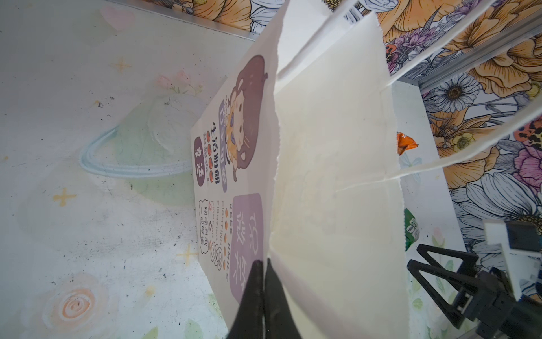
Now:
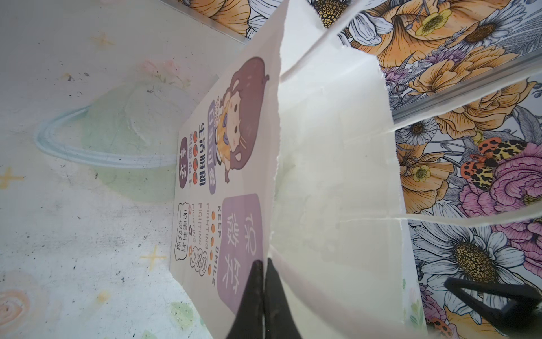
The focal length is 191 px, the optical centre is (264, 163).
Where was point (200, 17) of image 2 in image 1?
[204, 23]
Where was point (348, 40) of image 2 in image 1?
[359, 11]
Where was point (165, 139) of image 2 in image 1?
[185, 146]
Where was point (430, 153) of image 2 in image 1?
[472, 118]
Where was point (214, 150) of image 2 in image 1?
[225, 149]
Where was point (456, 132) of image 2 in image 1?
[505, 88]
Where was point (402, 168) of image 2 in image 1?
[439, 139]
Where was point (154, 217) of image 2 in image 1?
[184, 218]
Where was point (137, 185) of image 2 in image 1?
[166, 191]
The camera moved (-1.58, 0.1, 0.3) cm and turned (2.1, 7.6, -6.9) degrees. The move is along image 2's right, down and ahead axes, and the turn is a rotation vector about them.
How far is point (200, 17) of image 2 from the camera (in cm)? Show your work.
Same point in image 1: (204, 23)
Lens distortion: small, but non-square pixels can throw off triangulation
Depth by eye ≈ 42.1 cm
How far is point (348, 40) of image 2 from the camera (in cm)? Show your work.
Same point in image 1: (359, 11)
Lens distortion: small, but non-square pixels can throw off triangulation
Depth by eye ≈ 49.1 cm
